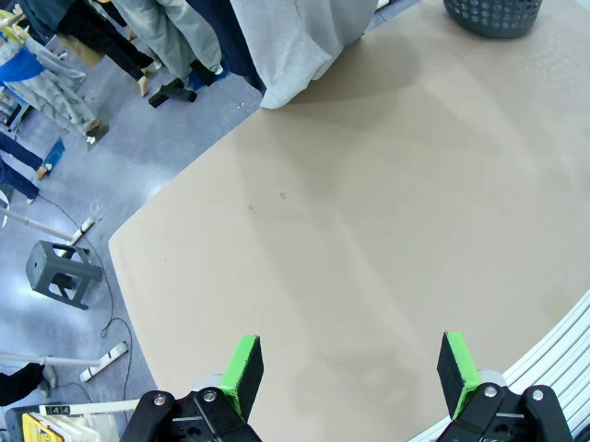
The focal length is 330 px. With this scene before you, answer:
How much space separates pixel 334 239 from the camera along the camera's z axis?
47.8 centimetres

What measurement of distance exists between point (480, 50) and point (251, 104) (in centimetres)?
152.4

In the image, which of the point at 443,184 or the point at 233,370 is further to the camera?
the point at 443,184

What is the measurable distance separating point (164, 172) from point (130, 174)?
33.8 centimetres

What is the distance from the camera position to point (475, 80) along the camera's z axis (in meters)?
0.465

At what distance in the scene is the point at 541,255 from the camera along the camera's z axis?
362 mm

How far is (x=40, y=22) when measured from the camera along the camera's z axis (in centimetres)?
138.8

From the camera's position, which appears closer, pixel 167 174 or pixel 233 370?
pixel 233 370

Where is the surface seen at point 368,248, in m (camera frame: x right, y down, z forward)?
(0.104, 0.032, 0.457)

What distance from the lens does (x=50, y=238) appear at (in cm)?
227.2

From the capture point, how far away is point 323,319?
45.0 cm

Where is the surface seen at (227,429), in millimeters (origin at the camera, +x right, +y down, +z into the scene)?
(-18, 55, 77)

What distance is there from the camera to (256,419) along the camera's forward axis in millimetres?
438

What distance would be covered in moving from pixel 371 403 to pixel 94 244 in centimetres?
217.1

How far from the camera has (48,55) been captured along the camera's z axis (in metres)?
1.815

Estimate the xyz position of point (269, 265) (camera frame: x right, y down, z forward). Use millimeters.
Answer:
(-37, 61, 503)

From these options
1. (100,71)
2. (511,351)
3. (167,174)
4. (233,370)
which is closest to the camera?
(233,370)

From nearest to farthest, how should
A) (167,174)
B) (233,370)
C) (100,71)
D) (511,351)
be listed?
(233,370) < (511,351) < (167,174) < (100,71)

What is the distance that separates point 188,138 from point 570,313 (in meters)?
2.011

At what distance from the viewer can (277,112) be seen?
1.921ft

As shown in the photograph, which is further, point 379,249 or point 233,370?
point 379,249

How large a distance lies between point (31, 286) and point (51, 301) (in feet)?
2.270

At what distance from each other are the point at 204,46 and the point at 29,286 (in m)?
2.481
